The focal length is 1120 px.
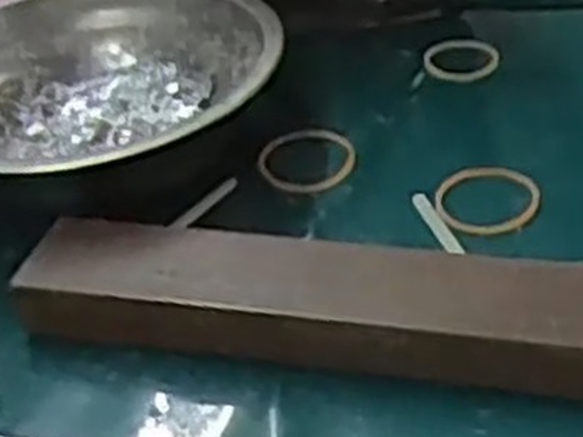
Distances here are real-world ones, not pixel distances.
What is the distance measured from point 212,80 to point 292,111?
0.106 ft

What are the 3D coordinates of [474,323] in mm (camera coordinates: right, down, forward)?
(46, 26, 277)

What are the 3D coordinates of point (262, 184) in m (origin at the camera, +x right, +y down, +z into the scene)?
(-0.009, -0.011, 0.374)

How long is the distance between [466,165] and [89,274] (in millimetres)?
127

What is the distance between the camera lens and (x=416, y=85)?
1.341 ft

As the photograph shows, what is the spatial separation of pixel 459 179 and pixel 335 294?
0.270 ft

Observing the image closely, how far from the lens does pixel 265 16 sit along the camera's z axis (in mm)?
387

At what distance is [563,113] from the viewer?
1.256 ft

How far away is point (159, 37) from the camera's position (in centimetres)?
42.4

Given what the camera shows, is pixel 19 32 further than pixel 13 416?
Yes

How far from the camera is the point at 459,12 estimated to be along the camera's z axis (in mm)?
435

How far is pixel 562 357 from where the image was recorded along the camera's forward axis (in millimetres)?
272

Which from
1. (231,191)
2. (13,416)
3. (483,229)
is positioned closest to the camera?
(13,416)

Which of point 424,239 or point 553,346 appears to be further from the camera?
point 424,239

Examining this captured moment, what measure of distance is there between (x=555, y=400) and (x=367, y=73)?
17.4 cm

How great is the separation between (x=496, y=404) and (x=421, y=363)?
0.022 metres

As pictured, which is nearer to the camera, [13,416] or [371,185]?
[13,416]

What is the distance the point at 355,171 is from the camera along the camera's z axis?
36.8 cm

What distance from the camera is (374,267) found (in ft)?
0.996

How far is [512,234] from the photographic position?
33.6 centimetres

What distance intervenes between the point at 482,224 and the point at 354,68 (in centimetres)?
10.5

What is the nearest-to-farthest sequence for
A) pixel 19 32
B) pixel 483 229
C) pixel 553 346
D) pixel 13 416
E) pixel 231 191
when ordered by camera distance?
pixel 553 346, pixel 13 416, pixel 483 229, pixel 231 191, pixel 19 32

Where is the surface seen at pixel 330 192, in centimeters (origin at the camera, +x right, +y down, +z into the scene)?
(1.3, -0.8, 36.3)
